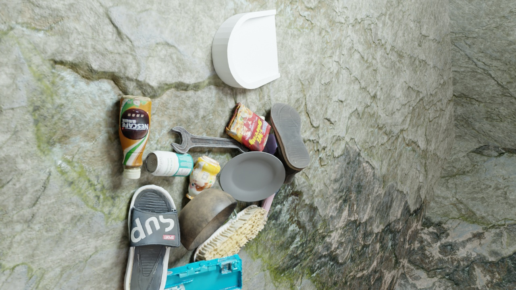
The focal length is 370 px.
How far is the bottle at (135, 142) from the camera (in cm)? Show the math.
Edges: (136, 96), (130, 179)
Actual size across the line of sight ≈ 16.7 cm
Apparent size = √((136 - 130)² + (179 - 96)²) = 83 px
Distance = focal length · actual size / apparent size = 370 · 16.7 / 83 = 74.4 cm
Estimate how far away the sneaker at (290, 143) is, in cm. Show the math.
Edges: (275, 103), (292, 179)
Actual size across the line of sight ≈ 22.6 cm
Apparent size = √((292 - 275)² + (179 - 103)²) = 78 px
Distance = focal length · actual size / apparent size = 370 · 22.6 / 78 = 107.2 cm
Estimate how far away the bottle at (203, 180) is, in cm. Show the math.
Edges: (210, 157), (190, 199)
Actual size across the line of sight ≈ 11.3 cm
Apparent size = √((210 - 190)² + (199 - 157)²) = 47 px
Distance = focal length · actual size / apparent size = 370 · 11.3 / 47 = 89.0 cm
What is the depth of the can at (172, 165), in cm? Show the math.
Edges: (144, 163), (193, 163)
Actual size across the line of sight ≈ 11.0 cm
Apparent size = 193 - 144 = 49 px
Distance = focal length · actual size / apparent size = 370 · 11.0 / 49 = 83.1 cm
